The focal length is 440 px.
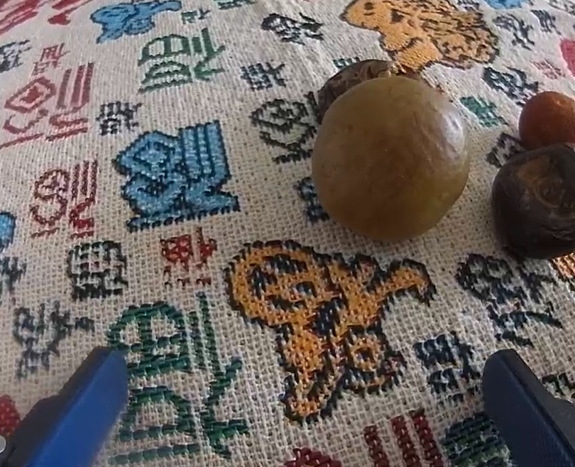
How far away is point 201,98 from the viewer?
0.614 ft

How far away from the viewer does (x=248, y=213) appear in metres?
0.149

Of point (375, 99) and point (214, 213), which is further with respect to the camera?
point (214, 213)

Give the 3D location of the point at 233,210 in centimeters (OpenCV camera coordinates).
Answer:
(-1.9, -0.8, 15.0)

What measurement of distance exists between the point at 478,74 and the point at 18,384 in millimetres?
241

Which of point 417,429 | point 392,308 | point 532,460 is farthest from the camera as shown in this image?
point 392,308

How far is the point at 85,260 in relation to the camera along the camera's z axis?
13.8 centimetres

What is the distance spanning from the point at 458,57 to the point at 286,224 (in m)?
0.147

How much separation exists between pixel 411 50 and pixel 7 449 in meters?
0.235

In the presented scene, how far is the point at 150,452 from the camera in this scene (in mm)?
103

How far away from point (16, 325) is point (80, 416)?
6.0 cm

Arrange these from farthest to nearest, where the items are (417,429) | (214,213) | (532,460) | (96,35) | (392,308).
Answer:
(96,35)
(214,213)
(392,308)
(417,429)
(532,460)

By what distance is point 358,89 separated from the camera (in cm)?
12.2

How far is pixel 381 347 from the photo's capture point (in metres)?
0.120

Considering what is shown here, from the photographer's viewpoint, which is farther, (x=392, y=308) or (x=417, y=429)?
(x=392, y=308)

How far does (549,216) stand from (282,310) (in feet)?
0.291

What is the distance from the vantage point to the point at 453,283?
0.131 metres

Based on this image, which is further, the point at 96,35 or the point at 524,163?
the point at 96,35

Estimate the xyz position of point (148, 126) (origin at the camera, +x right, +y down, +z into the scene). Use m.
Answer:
(-0.060, -0.045, 0.177)

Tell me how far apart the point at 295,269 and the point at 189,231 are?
0.125ft

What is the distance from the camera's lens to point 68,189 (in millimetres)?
157

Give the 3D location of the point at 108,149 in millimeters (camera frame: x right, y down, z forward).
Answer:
(-74, -35, 169)

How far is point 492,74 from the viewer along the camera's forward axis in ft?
0.669
